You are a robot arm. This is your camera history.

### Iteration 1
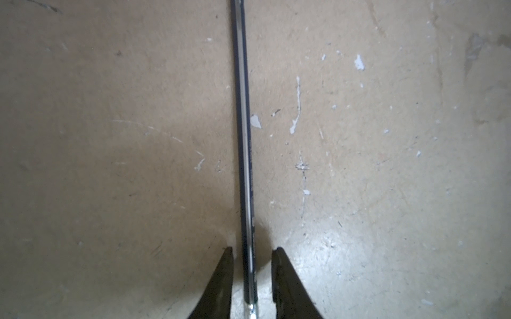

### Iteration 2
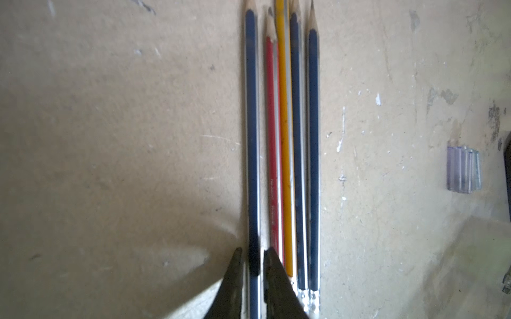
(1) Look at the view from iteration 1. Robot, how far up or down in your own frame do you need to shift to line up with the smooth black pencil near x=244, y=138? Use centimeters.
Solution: Looks like 5 centimeters up.
